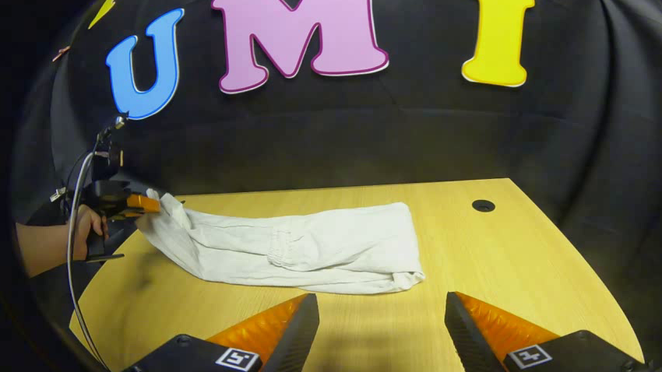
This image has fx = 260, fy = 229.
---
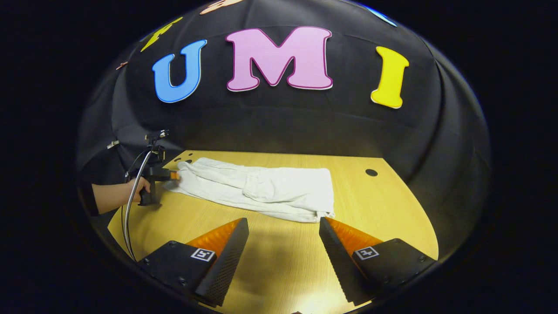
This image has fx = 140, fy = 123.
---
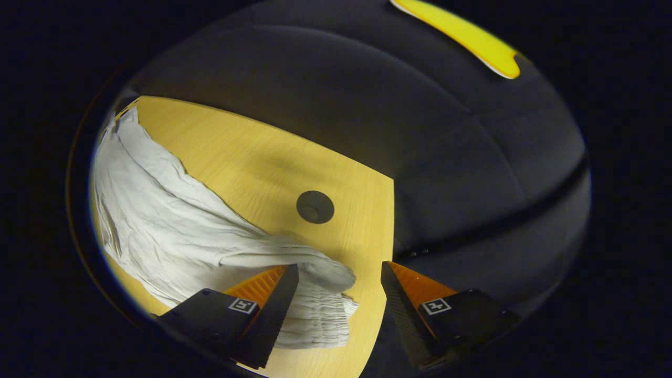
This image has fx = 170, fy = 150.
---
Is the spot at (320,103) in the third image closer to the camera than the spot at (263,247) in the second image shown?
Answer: Yep
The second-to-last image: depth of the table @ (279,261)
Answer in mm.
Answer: 226 mm
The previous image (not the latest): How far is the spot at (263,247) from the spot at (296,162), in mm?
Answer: 431 mm
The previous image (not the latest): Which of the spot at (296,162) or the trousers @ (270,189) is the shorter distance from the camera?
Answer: The trousers @ (270,189)
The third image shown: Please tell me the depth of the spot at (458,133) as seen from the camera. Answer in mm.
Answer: 192 mm
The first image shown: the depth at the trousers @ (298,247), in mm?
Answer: 479 mm
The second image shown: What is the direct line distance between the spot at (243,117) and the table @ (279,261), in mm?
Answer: 568 mm
